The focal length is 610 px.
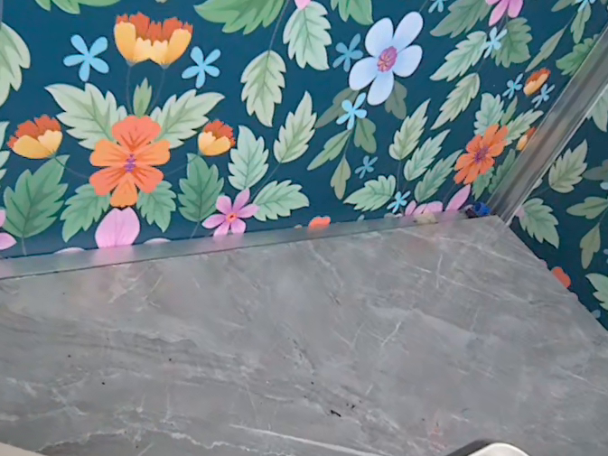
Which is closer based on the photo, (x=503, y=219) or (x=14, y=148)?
(x=14, y=148)

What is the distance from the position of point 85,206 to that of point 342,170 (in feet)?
0.945

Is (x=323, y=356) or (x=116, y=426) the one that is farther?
(x=323, y=356)

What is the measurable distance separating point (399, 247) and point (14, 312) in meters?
0.435

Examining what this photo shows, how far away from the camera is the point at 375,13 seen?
583mm

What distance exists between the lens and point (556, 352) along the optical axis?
2.273 feet

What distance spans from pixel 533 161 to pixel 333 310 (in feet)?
1.452

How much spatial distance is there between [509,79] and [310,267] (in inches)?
13.33

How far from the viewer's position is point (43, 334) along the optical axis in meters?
0.446

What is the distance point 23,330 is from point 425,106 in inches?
18.72

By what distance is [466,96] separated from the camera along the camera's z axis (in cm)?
73.5

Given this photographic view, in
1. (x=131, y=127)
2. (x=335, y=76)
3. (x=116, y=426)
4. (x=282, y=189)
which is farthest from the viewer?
(x=282, y=189)

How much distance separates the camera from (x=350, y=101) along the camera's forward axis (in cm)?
63.4

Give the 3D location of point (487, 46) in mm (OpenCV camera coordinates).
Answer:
(198, -179, 699)

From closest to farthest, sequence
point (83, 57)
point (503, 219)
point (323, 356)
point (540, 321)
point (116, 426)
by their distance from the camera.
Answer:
point (116, 426)
point (83, 57)
point (323, 356)
point (540, 321)
point (503, 219)

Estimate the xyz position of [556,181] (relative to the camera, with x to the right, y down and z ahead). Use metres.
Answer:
(0.356, -0.055, 0.888)

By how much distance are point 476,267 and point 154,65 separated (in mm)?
460

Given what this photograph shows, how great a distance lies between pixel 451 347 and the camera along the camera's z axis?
625 millimetres

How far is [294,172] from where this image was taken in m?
0.650

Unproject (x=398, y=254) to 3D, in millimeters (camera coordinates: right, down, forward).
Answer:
(109, 33, 717)

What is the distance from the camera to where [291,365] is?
1.708 ft

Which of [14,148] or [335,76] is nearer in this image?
[14,148]

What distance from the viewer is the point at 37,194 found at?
49.2cm
